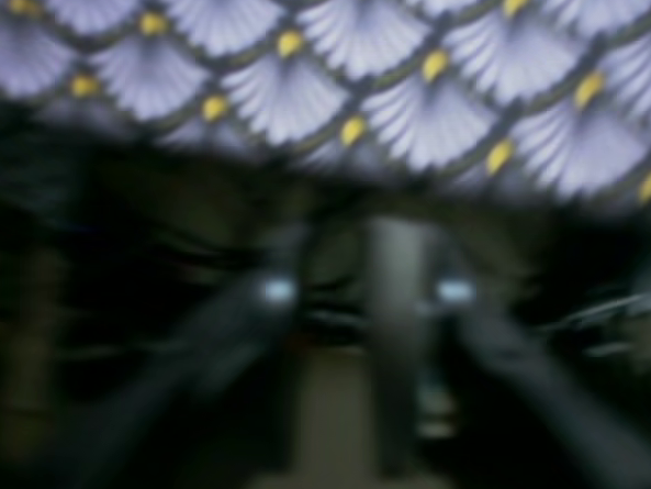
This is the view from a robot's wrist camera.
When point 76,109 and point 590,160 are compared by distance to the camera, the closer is point 590,160.
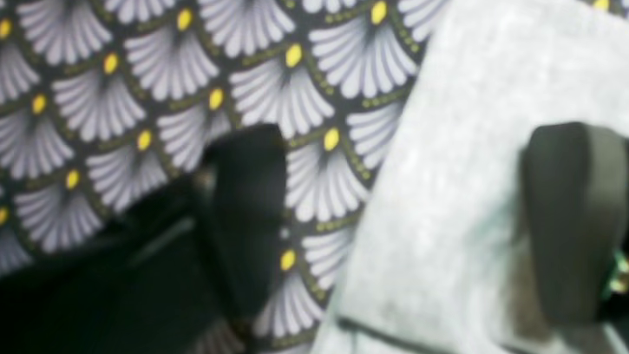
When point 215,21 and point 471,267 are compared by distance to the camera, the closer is point 471,267.
